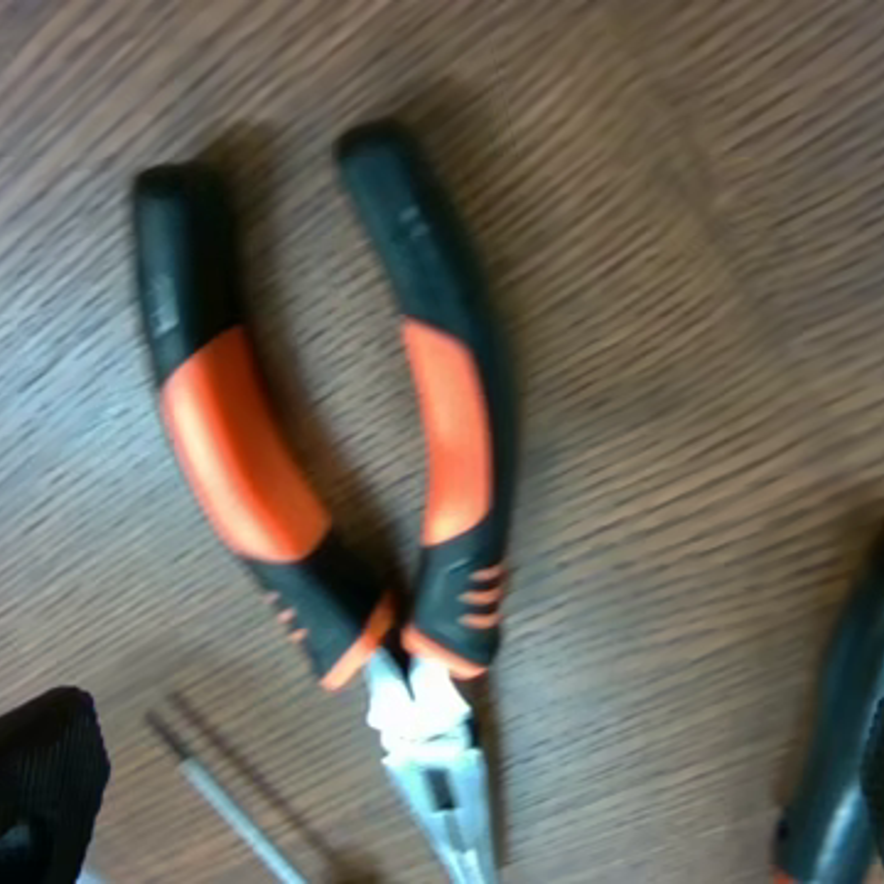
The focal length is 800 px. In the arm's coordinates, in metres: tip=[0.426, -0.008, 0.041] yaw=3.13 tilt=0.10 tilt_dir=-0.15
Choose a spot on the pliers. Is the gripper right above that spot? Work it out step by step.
Pliers: pixel (426, 649)
Where the gripper would land: (505, 559)
Error right in the picture ≈ -0.013 m
Error up in the picture ≈ -0.018 m
Picture right, in the arm's axes = (cos(yaw), sin(yaw)) = (cos(3.13), sin(3.13)) = (-1.000, 0.012)
Picture up, in the arm's axes = (-sin(yaw), cos(yaw)) = (-0.012, -1.000)
Move = error right * picture right + error up * picture up = -0.013 * (-1.000, 0.012) + (-0.018) * (-0.012, -1.000) = (0.013, 0.018) m
Target = tip + move = (0.426, -0.008) + (0.013, 0.018) = (0.439, 0.010) m
Length of the move = sqrt(0.013^2 + 0.018^2) = 0.022 m
Lined up (within 0.02 m)? 0.022 >= 0.02, so no
